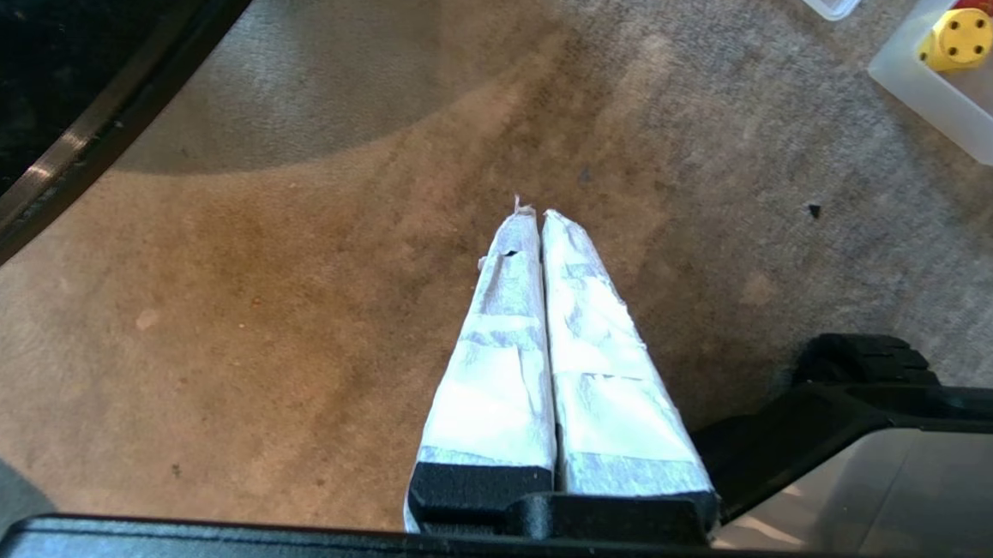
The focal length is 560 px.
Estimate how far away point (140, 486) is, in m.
0.628
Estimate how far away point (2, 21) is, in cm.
12.4
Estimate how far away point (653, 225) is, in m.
0.574
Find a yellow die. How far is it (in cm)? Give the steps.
Position in the image: (957, 37)
Opposite edges: (935, 24), (984, 60)
Span in pixels = sqrt((984 - 935)^2 + (60 - 24)^2) = 61 px
Real span ≈ 5.4 cm
Depth = focal length * real span / span in pixels = 560 * 5.4 / 61 = 49.6 cm
